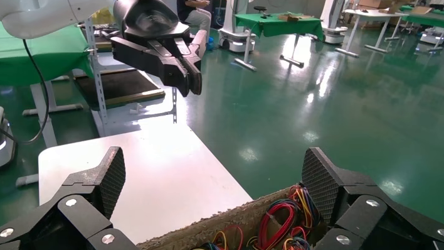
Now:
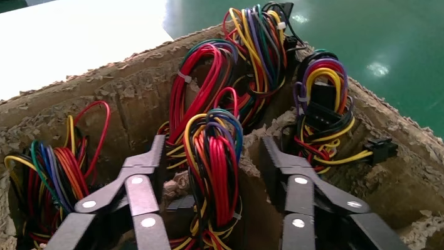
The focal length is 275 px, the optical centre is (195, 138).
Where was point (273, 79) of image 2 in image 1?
[315, 221]
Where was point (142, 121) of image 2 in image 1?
[244, 236]
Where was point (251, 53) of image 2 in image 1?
[305, 208]
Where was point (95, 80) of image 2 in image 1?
[232, 216]
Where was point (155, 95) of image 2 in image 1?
[253, 223]
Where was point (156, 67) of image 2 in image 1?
[256, 210]
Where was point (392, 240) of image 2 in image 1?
on the gripper
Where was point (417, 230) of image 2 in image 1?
out of view
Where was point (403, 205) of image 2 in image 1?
out of view
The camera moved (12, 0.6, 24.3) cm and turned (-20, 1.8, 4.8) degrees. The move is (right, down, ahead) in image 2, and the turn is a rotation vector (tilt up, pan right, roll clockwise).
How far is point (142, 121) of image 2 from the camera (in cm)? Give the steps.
Match in image 1: (244, 236)
Lens distortion: small
Without the rotation = (244, 236) rotated by (20, -1.8, -4.8) degrees = (236, 132)
Disparity in x = 236 - 142 = 94 px
Pixels from centre = 236 - 195 = 41 px
Depth = (focal length × move right - pixels from centre × move ahead) / disparity = (275 × 12 - 41 × 24.3) / 94 = (3300 - 996.3) / 94 = 2303.7 / 94 = 24.5 cm
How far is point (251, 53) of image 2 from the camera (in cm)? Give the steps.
Match in image 1: (305, 208)
Lens distortion: small
Without the rotation = (305, 208) rotated by (20, -1.8, -4.8) degrees = (294, 102)
Disparity in y = 102 - 53 = 49 px
Pixels from centre = 102 - 138 = -36 px
Depth = (focal length × move down - pixels from centre × move ahead) / disparity = (275 × 0.6 - (-36) × 24.3) / 49 = (165 - (-874.8)) / 49 = 1039.8 / 49 = 21.2 cm
